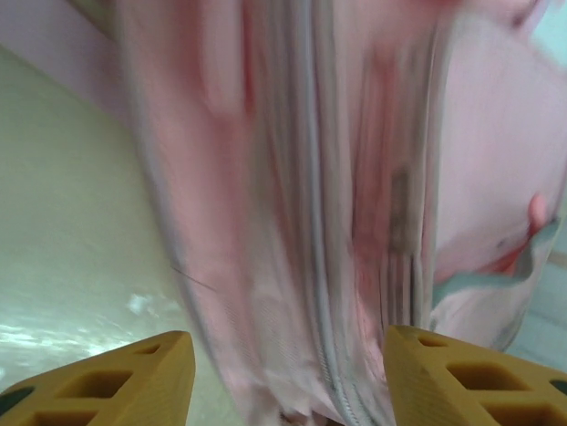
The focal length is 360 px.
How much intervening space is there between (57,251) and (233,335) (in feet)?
0.331

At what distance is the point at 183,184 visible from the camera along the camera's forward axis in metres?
0.161

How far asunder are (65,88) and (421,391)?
0.496ft

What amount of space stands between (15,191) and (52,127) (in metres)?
0.028

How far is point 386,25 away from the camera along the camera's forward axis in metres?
0.171

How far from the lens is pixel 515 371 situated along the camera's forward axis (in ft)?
0.217

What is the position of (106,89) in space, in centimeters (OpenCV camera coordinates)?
(-7.1, -4.9, 14.1)

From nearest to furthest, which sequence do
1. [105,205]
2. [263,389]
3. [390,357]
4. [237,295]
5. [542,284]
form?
[390,357] → [105,205] → [237,295] → [263,389] → [542,284]

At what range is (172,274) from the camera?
0.602 ft

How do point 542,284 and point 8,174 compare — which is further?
point 542,284

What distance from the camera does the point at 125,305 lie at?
0.565 ft

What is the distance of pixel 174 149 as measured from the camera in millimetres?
155

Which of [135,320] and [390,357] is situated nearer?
[390,357]

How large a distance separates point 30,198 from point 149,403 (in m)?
0.109

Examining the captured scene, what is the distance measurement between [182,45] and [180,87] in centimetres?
1.6

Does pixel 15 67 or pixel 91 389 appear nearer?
pixel 91 389

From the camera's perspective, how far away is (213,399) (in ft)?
0.746

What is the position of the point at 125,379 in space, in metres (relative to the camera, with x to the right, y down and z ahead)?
(-0.032, 0.033, 0.071)

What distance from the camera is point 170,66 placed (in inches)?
5.60

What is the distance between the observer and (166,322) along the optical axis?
189 millimetres

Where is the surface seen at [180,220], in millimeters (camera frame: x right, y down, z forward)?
(-48, 3, 166)

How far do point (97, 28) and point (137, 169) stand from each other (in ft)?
0.185

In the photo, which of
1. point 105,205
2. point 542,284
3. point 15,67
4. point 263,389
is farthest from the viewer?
point 542,284
